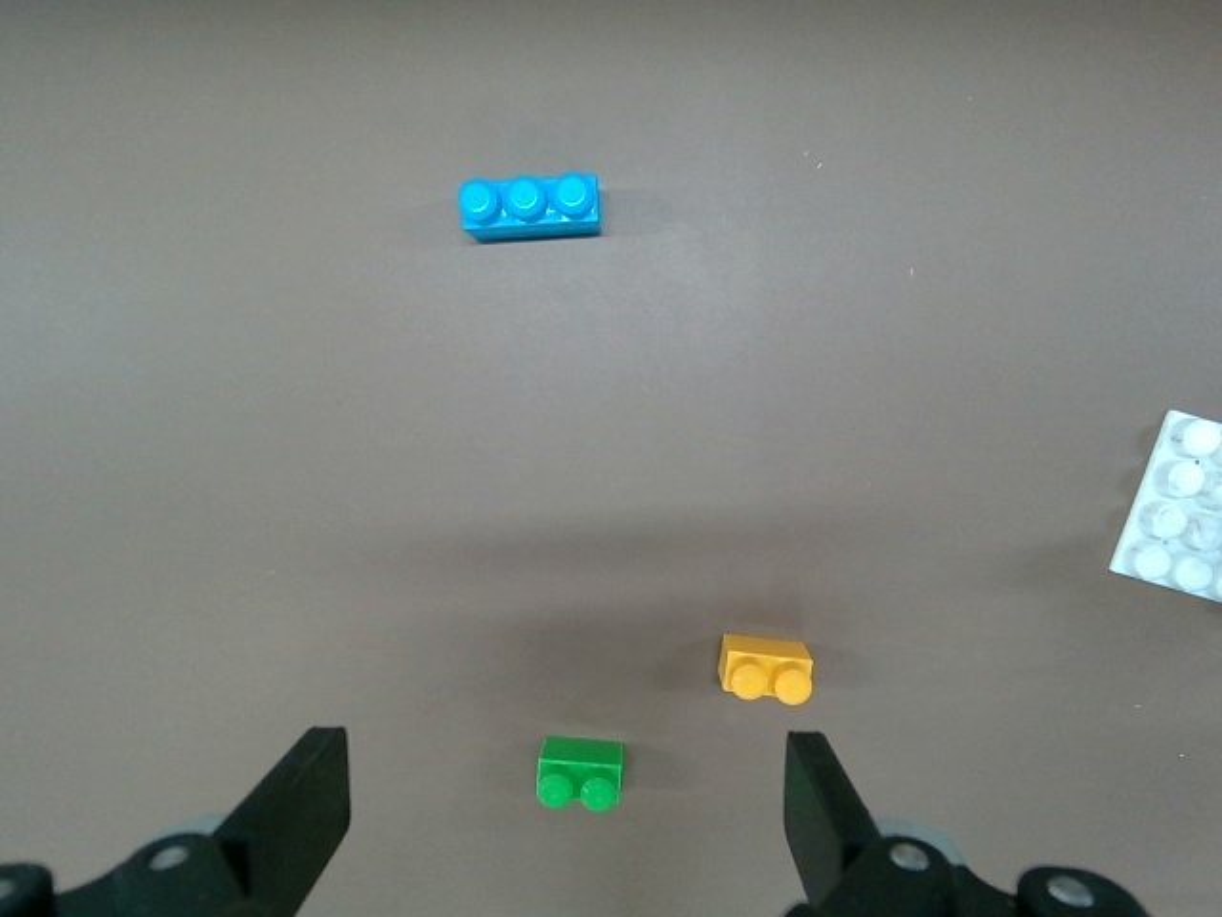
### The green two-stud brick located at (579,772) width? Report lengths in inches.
About 2.5 in

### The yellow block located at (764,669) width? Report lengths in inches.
About 1.7 in

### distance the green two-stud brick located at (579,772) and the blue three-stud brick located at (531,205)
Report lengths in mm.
About 405 mm

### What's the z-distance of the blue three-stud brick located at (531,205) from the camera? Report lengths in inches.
About 18.9 in

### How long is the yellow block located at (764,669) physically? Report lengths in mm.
About 67 mm

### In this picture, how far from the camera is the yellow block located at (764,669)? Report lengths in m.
About 0.529 m

